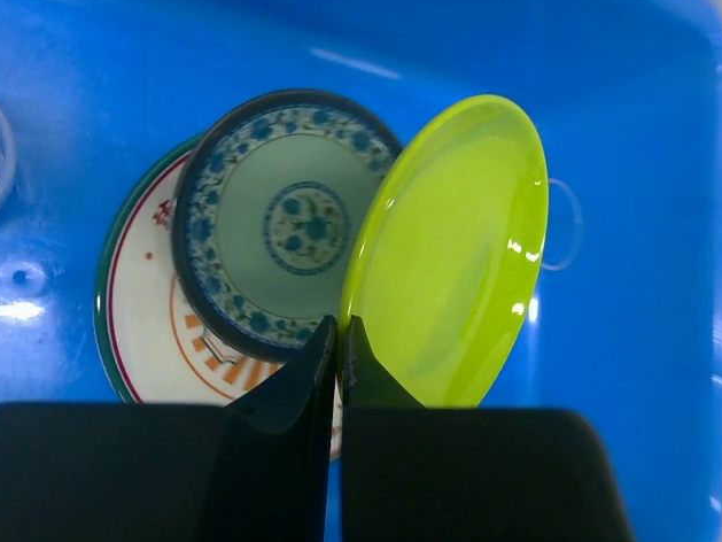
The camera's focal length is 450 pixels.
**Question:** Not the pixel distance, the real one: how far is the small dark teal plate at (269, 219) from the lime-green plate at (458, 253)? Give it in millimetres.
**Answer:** 106 mm.

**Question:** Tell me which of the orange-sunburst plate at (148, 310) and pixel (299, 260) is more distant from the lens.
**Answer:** Pixel (299, 260).

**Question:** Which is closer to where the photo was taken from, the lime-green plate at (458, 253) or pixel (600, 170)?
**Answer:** The lime-green plate at (458, 253).

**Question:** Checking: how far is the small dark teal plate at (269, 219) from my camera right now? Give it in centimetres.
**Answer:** 24.9 cm.

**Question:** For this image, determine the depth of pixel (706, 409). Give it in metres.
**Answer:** 0.307 m.

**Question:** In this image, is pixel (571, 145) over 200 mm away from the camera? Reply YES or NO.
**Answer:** YES.

